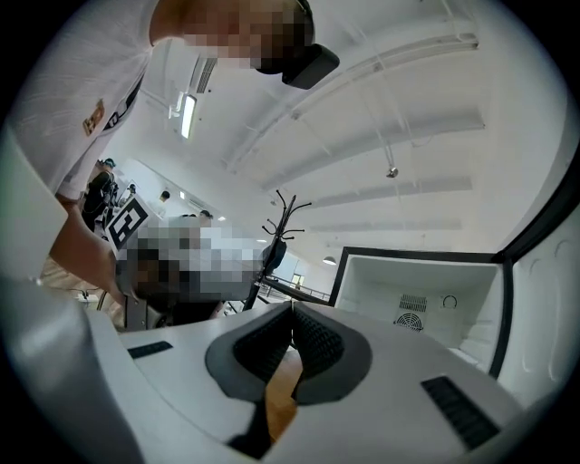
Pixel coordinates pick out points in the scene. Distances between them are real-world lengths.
The distance from point <410, 187> to point <294, 139> is 323 centimetres.
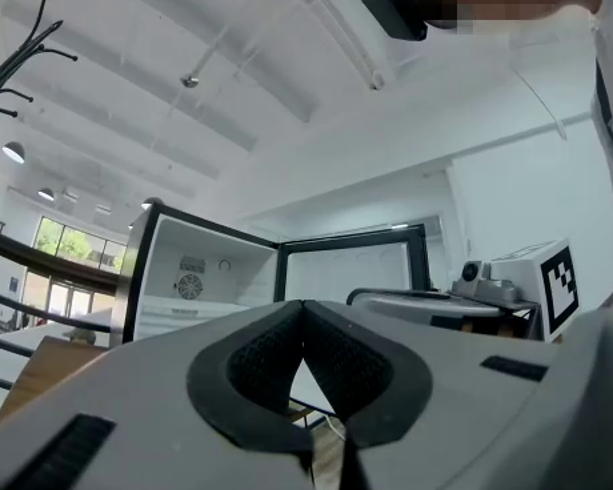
The distance from point <288, 258> to point <263, 113> is 358 centimetres.
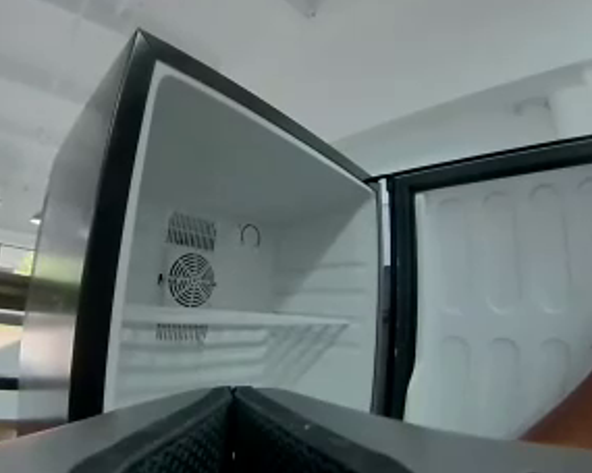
The distance from point <383, 351> to point <478, 38> is 273 centimetres.
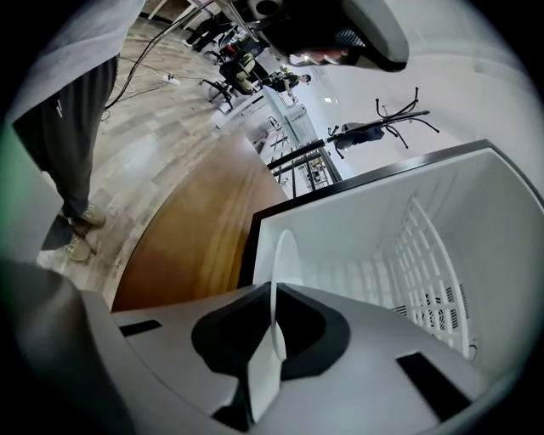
The distance from point <217, 293> to point <269, 252> is 9 centimetres.
